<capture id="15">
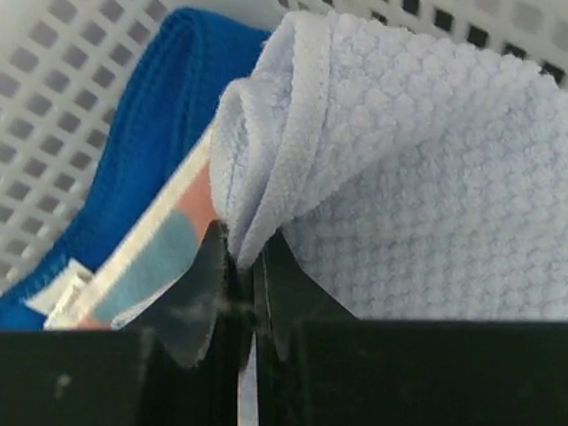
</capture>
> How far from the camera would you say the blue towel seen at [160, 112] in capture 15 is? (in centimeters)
Roughly 20.9cm
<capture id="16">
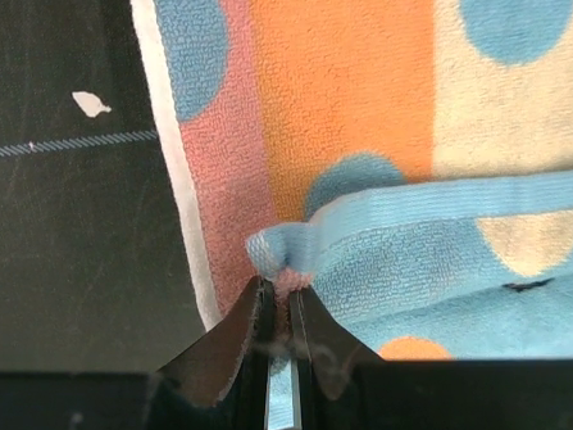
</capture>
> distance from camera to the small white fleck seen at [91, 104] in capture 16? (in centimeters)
Roughly 16.5cm
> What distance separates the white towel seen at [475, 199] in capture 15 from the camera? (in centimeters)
Roughly 15.0cm
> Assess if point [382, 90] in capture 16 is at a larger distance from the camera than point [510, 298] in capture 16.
No
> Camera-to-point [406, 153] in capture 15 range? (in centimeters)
Roughly 14.6cm
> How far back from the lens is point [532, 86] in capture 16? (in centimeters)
Roughly 17.9cm
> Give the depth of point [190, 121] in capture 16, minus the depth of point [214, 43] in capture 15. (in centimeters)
-4.3cm
